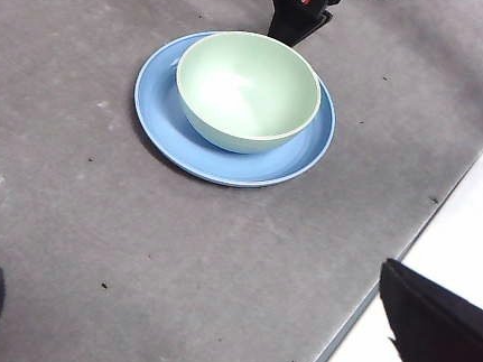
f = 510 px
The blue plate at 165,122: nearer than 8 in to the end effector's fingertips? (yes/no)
no
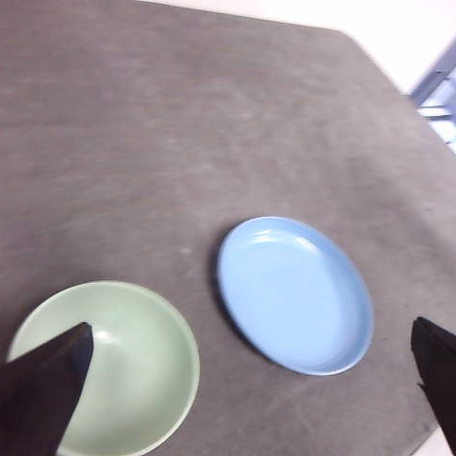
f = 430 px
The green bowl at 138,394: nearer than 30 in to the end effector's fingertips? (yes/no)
yes
